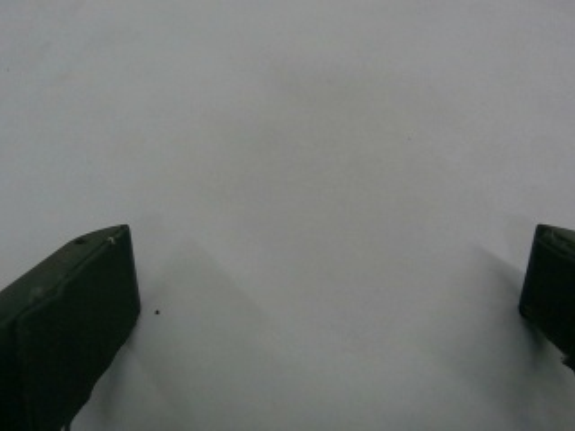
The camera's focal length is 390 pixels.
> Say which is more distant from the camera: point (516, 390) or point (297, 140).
Point (297, 140).
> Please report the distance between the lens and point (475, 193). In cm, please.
11 cm.
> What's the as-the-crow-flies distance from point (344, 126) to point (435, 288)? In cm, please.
5 cm.
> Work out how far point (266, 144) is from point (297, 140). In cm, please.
1 cm.
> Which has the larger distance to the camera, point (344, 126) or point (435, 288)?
Point (344, 126).
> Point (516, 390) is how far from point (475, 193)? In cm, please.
5 cm.
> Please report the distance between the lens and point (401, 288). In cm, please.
10 cm.
